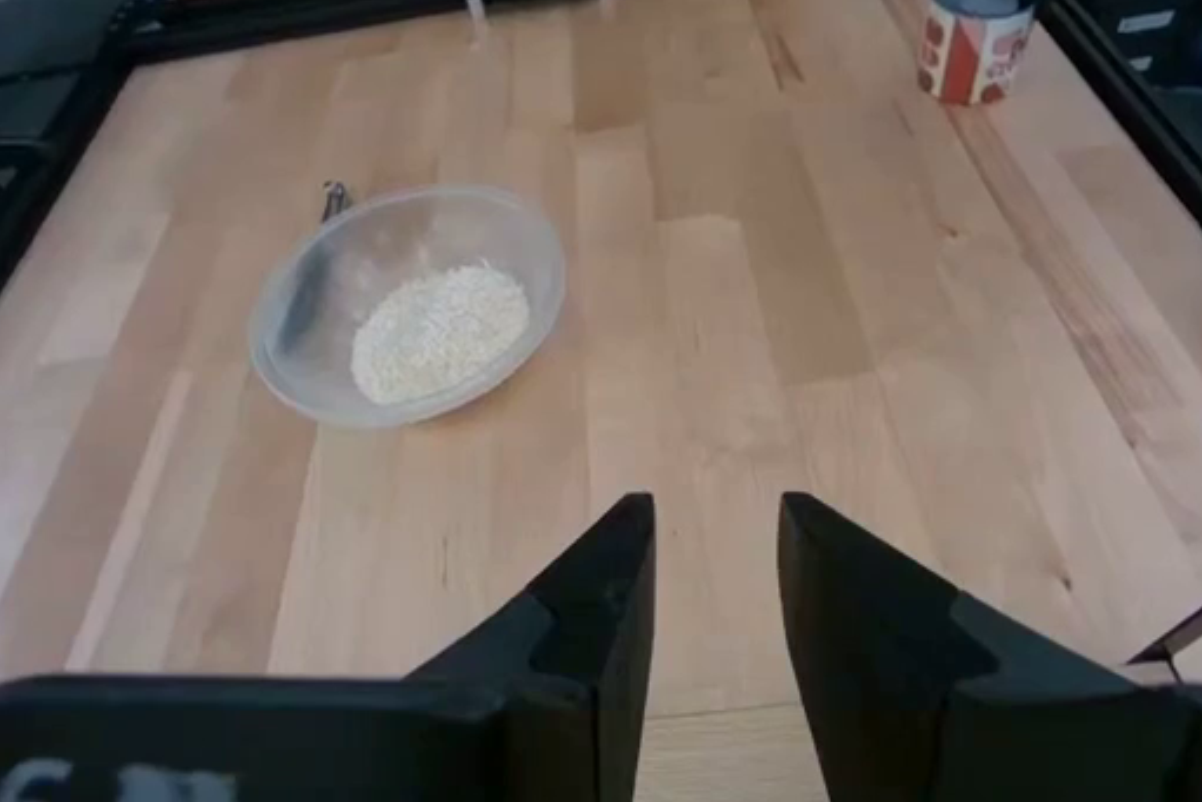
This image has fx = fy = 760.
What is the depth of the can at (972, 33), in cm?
43.8
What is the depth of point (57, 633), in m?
0.340
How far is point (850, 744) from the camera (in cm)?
7.8
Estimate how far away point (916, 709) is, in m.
0.063
